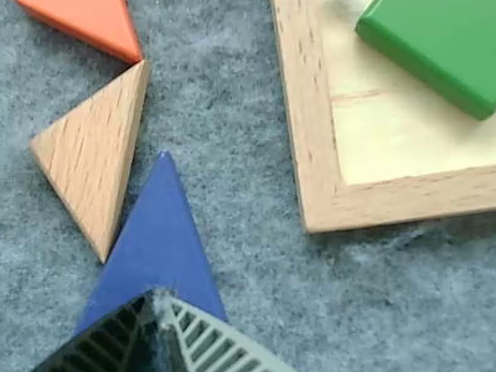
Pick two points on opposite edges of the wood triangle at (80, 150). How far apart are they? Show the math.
Real span ≈ 2.4 cm
Edges: (31, 140), (132, 162)
Apparent span = sqrt((132 - 31)^2 + (162 - 140)^2) = 103 px
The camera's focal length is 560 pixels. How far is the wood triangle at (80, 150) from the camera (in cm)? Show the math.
Depth = focal length * real span / apparent span = 560 * 2.4 / 103 = 13.0 cm
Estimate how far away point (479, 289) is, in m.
0.127
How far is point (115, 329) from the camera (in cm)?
11.6
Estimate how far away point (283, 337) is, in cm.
13.2
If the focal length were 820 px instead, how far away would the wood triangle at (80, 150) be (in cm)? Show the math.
Depth = focal length * real span / apparent span = 820 * 2.4 / 103 = 19.1 cm
